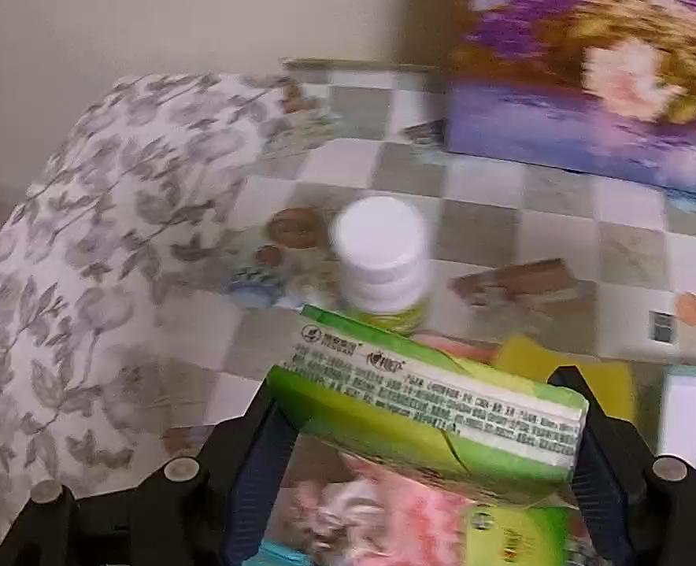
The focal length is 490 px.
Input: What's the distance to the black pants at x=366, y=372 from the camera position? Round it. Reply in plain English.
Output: I can't tell, because I don't see any black pants.
